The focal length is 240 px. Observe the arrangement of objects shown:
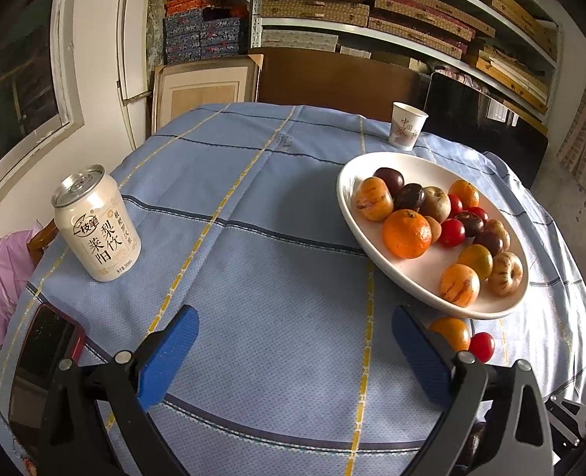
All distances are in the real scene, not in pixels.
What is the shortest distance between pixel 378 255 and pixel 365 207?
0.063m

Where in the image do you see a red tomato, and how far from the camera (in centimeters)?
(481,347), 13.1 centimeters

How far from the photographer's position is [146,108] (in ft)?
3.640

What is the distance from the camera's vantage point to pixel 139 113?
3.536 ft

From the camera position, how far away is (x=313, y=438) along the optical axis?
10.9 centimetres

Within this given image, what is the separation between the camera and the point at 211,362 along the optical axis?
0.140 metres

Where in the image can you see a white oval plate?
(351, 215)

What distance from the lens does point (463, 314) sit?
0.135 meters

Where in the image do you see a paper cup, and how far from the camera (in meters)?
[407, 126], 0.377 meters

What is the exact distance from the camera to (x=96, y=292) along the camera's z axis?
15.9 cm

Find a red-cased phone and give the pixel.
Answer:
(47, 347)

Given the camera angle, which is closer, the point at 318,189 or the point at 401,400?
the point at 401,400

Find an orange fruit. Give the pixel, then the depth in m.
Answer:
(451, 331), 0.129 m

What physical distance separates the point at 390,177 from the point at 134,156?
0.372 m

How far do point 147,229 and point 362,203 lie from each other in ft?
0.717

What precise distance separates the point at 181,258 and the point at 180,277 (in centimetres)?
2.0

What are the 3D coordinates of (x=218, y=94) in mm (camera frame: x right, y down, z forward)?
(-398, -767, 1058)

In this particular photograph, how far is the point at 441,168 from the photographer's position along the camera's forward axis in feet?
0.991

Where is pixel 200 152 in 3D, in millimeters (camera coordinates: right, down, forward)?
(-142, -131, 331)

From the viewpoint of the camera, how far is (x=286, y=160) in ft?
1.072

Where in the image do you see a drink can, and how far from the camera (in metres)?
(97, 225), 0.133 metres

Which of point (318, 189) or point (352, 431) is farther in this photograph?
point (318, 189)

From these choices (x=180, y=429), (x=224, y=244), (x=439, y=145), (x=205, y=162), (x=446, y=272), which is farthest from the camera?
(x=439, y=145)
